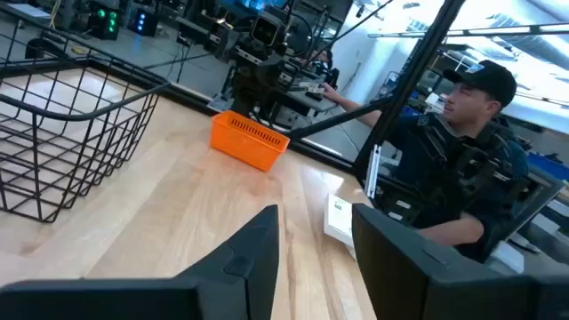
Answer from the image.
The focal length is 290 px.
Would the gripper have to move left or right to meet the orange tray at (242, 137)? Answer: Left, as far as I can tell.
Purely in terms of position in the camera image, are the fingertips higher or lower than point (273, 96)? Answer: The fingertips are lower in the camera image.
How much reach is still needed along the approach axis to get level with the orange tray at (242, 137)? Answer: 43.1 cm.
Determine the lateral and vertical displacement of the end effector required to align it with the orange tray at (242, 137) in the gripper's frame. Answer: It's 9.6 cm to the left and 8.5 cm down.
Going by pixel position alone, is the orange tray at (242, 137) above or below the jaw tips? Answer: The orange tray at (242, 137) appears above the jaw tips in the picture.
